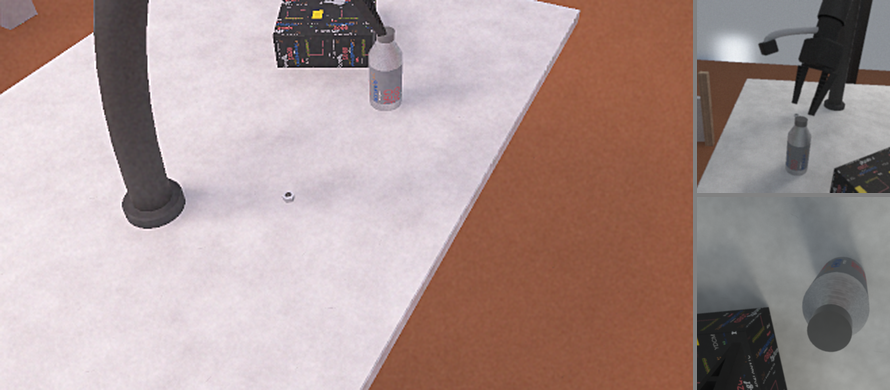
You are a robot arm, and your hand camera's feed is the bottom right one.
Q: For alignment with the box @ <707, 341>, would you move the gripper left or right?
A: left
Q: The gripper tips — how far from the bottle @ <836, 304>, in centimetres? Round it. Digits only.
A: 5
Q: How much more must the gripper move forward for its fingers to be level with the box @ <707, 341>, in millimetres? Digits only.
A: 92
